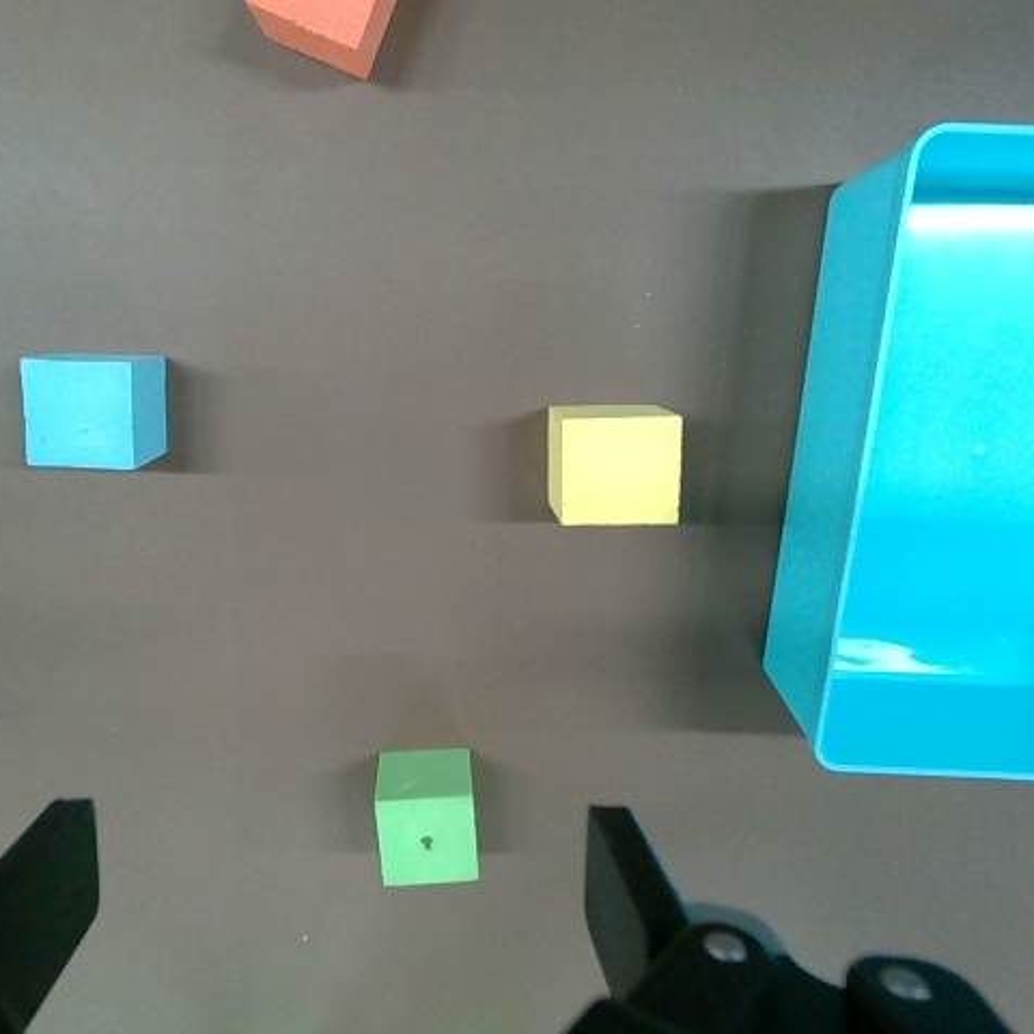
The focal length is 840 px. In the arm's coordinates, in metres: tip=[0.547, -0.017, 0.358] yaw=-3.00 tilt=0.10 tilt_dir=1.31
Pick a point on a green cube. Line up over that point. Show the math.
Green cube: at (425, 795)
Spot straight below the gripper: (404, 493)
Offset right in the image: about 0.012 m
Offset up in the image: about -0.177 m
Image right, in the arm's axes = (cos(yaw), sin(yaw)) = (cos(-3.00), sin(-3.00)) = (-0.990, -0.141)
Image up, in the arm's axes = (-sin(yaw), cos(yaw)) = (0.141, -0.990)
Move = offset right * image right + offset up * image up = 0.012 * (-0.990, -0.141) + (-0.177) * (0.141, -0.990) = (-0.037, 0.174) m
Goal = tip + move = (0.547, -0.017) + (-0.037, 0.174) = (0.510, 0.157) m
Length of the move = sqrt((-0.037)^2 + 0.174^2) = 0.178 m
Lined up before moving (within 0.02 m)? 0.178 >= 0.02, so no
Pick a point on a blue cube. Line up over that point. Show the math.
Blue cube: at (93, 408)
Spot straight below the gripper: (404, 493)
Offset right in the image: about -0.166 m
Offset up in the image: about 0.059 m
Image right, in the arm's axes = (cos(yaw), sin(yaw)) = (cos(-3.00), sin(-3.00)) = (-0.990, -0.141)
Image up, in the arm's axes = (-sin(yaw), cos(yaw)) = (0.141, -0.990)
Move = offset right * image right + offset up * image up = -0.166 * (-0.990, -0.141) + 0.059 * (0.141, -0.990) = (0.173, -0.035) m
Goal = tip + move = (0.547, -0.017) + (0.173, -0.035) = (0.720, -0.052) m
Length of the move = sqrt(0.173^2 + (-0.035)^2) = 0.177 m
Lined up before moving (within 0.02 m)? 0.177 >= 0.02, so no
